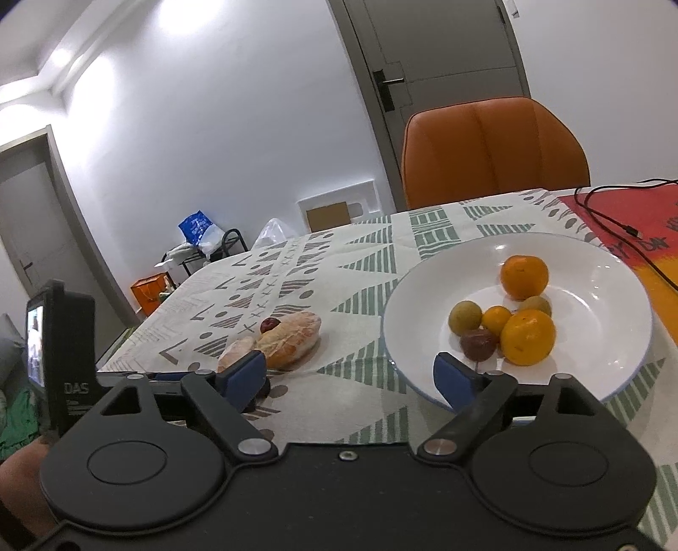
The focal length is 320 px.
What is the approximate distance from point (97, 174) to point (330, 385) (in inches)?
110.51

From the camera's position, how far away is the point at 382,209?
1.761m

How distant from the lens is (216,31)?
1301 millimetres

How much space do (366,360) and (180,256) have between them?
2049 millimetres

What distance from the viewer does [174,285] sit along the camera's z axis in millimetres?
2074

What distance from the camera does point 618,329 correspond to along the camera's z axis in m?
0.157

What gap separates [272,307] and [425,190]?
44.6 centimetres

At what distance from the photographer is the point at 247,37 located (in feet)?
4.339

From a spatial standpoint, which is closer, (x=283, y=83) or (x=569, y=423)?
(x=569, y=423)

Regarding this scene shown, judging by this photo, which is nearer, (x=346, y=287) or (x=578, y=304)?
(x=578, y=304)

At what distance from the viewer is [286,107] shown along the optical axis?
1.537 m

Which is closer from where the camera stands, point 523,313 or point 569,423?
point 569,423

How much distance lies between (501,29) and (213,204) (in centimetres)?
203.7

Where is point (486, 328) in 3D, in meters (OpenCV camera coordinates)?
(0.101, 0.035, 0.215)

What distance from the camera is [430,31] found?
1.204 metres

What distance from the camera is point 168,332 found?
409 mm

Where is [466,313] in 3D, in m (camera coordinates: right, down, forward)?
(0.088, 0.025, 0.227)

